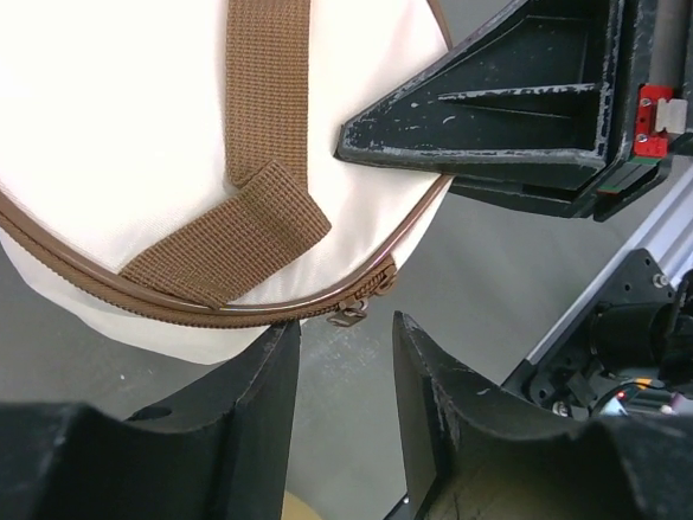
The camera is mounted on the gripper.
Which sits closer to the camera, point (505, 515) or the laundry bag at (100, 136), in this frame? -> Point (505, 515).
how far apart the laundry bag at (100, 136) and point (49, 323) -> 7.5 inches.
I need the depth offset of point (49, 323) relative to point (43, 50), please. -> 5.7 inches.
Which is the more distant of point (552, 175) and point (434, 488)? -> Point (552, 175).
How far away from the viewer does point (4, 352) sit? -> 10.1 inches.
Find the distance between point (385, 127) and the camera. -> 6.0 inches.
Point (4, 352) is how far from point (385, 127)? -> 9.9 inches.
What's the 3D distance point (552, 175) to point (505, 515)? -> 4.4 inches.
